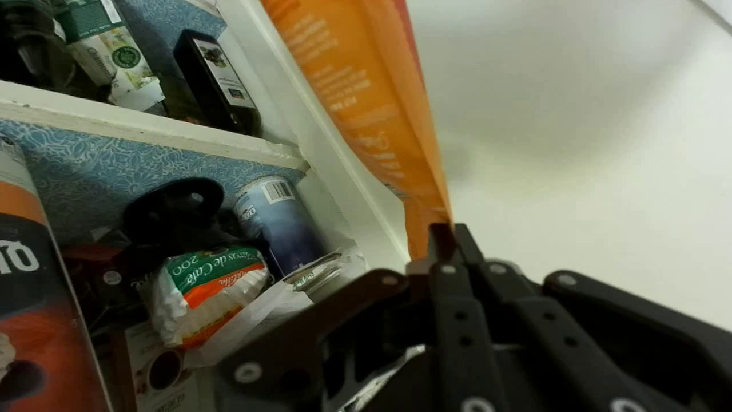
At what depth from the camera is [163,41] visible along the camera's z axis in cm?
65.8

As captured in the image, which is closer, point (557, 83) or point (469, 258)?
point (469, 258)

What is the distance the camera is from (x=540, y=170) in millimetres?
358

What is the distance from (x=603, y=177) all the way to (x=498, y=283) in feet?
0.839

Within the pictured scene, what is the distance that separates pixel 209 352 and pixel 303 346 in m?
0.440

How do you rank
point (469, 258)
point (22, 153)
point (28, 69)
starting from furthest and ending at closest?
point (28, 69), point (22, 153), point (469, 258)

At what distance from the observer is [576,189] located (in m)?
0.341

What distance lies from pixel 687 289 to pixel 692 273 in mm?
13

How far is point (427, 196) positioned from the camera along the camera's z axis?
16.0cm

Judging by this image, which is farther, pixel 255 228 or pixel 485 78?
pixel 255 228

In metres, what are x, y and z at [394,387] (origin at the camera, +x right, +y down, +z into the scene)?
(0.005, 0.036, 0.085)

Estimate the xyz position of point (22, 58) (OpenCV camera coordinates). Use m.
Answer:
(-0.329, -0.141, 0.399)

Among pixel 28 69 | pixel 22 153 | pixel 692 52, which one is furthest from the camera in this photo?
pixel 28 69

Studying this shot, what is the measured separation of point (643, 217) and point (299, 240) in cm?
36.0

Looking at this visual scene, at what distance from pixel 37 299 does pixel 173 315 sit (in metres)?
0.161

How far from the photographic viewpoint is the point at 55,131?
0.331 meters

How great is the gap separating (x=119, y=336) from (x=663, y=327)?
53.8cm

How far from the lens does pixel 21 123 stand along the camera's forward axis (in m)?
0.310

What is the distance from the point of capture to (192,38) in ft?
2.150

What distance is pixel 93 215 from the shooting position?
438 millimetres

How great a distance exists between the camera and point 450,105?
15.93 inches

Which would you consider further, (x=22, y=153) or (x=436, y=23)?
(x=436, y=23)

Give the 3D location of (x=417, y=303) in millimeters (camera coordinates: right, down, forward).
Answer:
(14, 28, 122)
